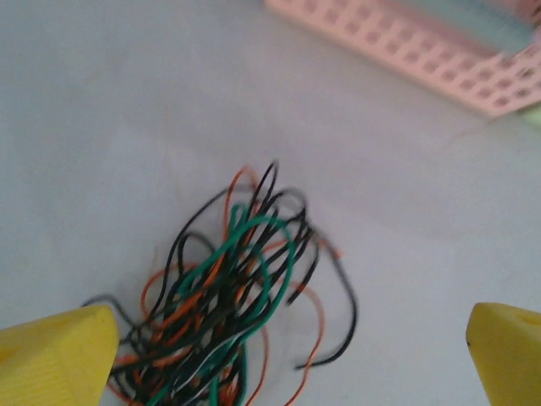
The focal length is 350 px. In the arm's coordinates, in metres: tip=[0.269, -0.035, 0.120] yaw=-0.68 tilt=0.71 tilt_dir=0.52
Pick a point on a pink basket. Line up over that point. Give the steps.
Pink basket: at (495, 82)
Going straight down, the gripper lands at: (243, 297)
Gap right in the image ≈ 0.155 m
Gap up in the image ≈ 0.125 m
Image right, in the arm's axes = (cos(yaw), sin(yaw)) = (cos(-0.68), sin(-0.68)) = (0.778, -0.629)
Image up, in the arm's axes = (-sin(yaw), cos(yaw)) = (0.629, 0.778)
Move = gap right × image right + gap up × image up = 0.155 × (0.778, -0.629) + 0.125 × (0.629, 0.778) = (0.199, 0.000) m
New position = tip + move = (0.269, -0.035) + (0.199, 0.000) = (0.468, -0.035) m
Length of the move = √(0.199² + 0.000²) = 0.199 m
Already lined up (within 0.02 m)? 0.199 ≥ 0.02, so no
